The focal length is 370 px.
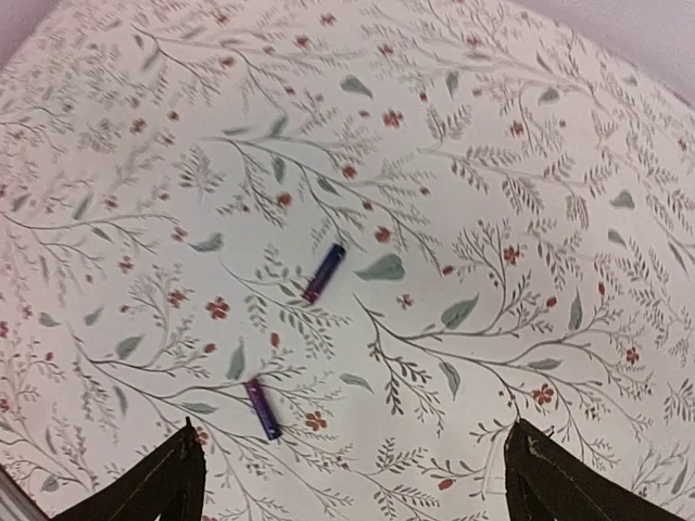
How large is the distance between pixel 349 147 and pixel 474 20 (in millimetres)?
250

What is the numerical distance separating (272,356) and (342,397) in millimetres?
60

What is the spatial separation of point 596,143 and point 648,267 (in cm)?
13.4

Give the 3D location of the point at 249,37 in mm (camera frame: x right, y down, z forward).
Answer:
(-117, -260, 373)

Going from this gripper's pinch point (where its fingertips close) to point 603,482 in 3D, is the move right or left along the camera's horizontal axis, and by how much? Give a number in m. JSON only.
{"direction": "right", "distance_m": 0.052}

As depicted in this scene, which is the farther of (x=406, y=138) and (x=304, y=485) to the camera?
(x=406, y=138)

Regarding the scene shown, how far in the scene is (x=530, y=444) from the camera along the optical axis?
3.07 inches

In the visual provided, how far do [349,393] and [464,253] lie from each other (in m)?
0.137

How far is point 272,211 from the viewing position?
0.300 m

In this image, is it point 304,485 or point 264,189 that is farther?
point 264,189

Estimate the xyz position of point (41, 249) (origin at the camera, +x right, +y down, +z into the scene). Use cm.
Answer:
(-33.2, -1.0, 30.6)

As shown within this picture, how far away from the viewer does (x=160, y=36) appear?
393mm

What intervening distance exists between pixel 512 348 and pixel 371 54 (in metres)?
0.314

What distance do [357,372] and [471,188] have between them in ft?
0.576

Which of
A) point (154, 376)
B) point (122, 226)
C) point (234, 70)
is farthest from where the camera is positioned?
point (234, 70)

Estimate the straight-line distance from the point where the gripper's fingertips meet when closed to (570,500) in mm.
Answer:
58

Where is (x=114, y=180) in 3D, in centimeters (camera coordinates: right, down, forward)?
(-24.0, -7.9, 32.3)

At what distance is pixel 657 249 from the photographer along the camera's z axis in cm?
27.1

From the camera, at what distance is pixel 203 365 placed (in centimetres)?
26.4

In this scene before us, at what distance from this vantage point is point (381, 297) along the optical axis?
0.897 ft

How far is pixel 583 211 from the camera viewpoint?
28.6 cm

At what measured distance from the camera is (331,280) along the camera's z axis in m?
0.279

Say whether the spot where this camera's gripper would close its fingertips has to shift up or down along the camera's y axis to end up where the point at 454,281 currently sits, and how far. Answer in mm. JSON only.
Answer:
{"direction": "up", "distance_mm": 35}

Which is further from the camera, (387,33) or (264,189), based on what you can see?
(387,33)

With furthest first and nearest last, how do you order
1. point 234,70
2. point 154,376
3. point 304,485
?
point 234,70 > point 154,376 > point 304,485

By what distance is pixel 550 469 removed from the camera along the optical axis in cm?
6.7

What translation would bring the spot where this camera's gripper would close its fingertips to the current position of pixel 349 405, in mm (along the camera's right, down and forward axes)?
(-1, 53, 158)
